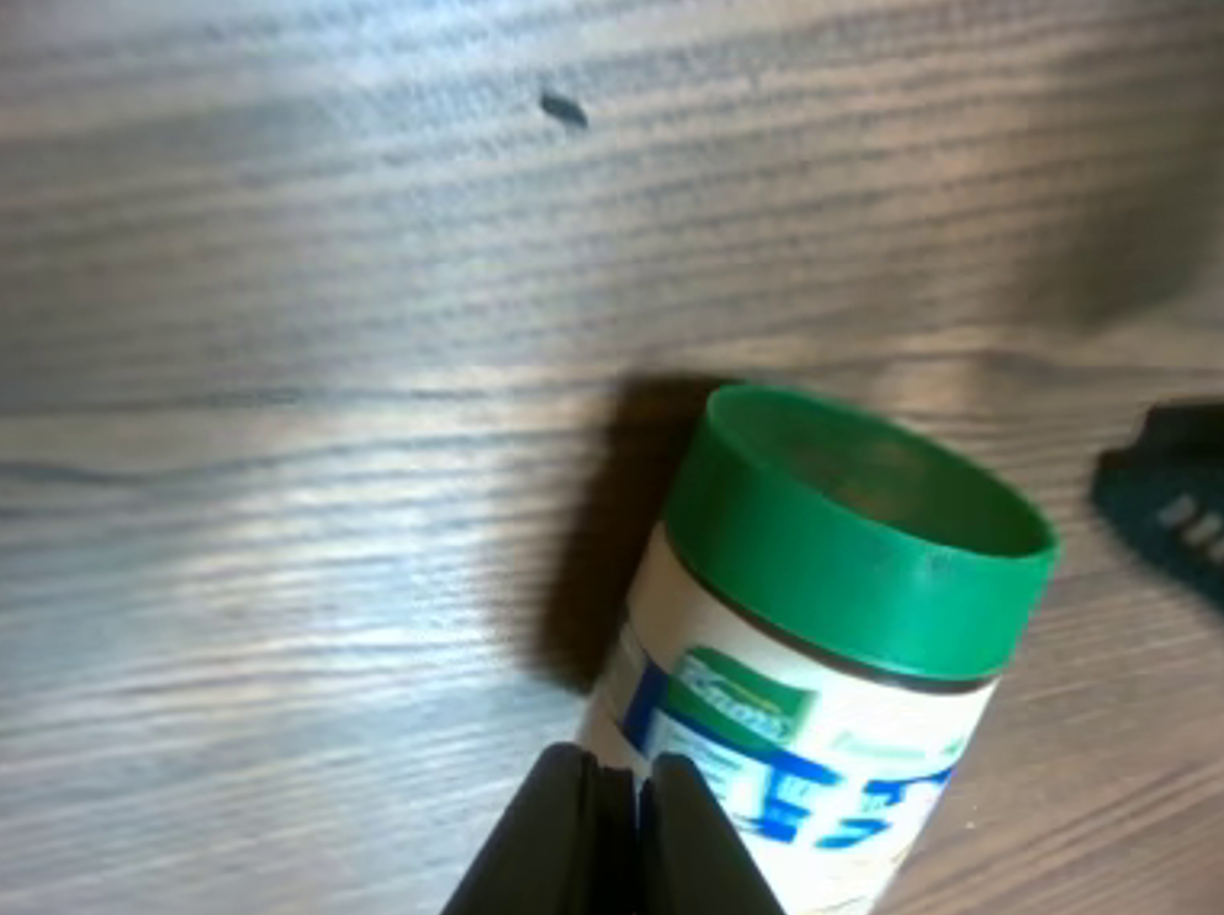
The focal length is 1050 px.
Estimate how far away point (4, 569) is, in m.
0.169
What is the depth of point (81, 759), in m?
0.189
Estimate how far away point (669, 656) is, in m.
0.174
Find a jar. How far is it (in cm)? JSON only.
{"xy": [849, 557], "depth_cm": 15.8}
